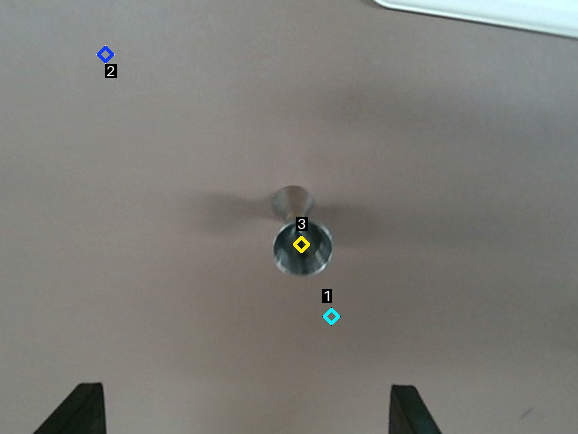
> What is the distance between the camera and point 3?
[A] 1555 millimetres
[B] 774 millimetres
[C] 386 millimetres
[C]
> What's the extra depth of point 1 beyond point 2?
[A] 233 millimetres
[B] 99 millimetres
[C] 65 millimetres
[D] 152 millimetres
[B]
